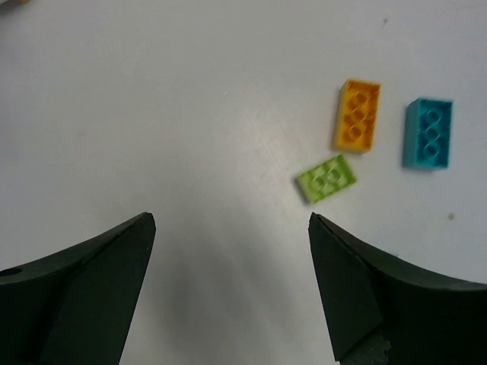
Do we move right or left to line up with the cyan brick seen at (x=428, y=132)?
Right.
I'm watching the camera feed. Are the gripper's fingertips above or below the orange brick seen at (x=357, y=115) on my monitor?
Below.
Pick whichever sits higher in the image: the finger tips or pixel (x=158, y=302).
The finger tips.
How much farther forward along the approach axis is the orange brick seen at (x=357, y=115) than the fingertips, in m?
0.145 m.
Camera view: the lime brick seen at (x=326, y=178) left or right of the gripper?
Right.
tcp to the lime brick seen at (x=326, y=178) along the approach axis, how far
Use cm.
9.7 cm.
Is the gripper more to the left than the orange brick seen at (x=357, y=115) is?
Yes.
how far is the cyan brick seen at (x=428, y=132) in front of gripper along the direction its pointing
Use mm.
132 mm.
